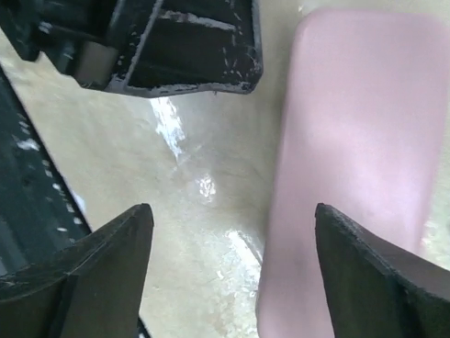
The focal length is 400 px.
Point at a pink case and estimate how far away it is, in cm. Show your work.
Pixel: (365, 111)
Endpoints: (276, 176), (430, 197)
Span in pixels = √((430 - 276)² + (197 - 176)²) = 155 px
Physical span ≈ 6.8 cm
Depth = focal length × physical span / span in pixels = 400 × 6.8 / 155 = 17.5 cm
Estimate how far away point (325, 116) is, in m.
0.177
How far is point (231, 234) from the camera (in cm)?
21.9
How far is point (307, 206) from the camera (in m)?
0.181
